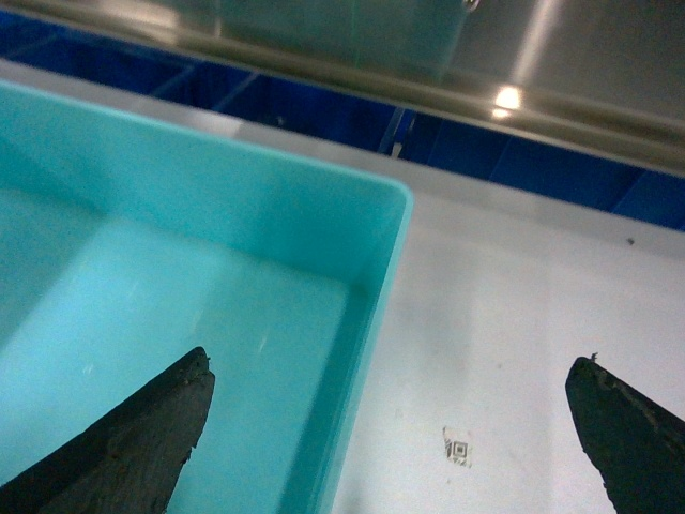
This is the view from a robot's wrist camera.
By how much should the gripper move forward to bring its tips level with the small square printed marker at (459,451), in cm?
Roughly 8.3cm ahead of the tips.
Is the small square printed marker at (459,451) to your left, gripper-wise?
Nope
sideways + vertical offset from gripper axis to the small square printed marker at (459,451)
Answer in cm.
It's 5.1cm right and 14.4cm down.
